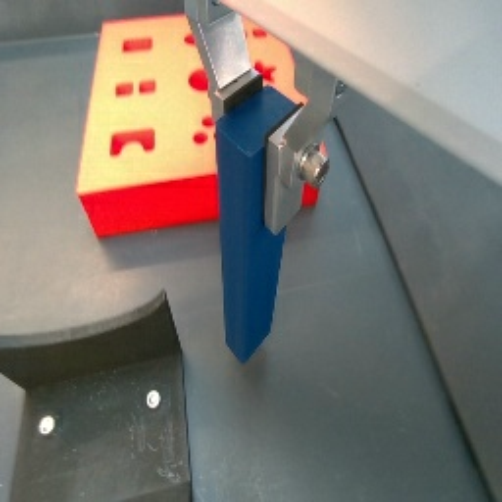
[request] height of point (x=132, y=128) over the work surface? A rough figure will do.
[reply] 50 mm.
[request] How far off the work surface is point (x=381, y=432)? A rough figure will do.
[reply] 0 mm.
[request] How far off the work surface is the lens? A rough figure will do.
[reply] 248 mm.
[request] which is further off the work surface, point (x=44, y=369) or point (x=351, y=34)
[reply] Point (x=351, y=34).
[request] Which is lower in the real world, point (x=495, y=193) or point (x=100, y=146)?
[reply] Point (x=100, y=146).
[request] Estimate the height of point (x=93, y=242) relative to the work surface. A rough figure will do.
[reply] 0 mm.
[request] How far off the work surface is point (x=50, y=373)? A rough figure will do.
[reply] 24 mm.
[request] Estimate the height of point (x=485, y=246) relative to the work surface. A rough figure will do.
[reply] 56 mm.
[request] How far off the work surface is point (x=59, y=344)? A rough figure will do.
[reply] 55 mm.
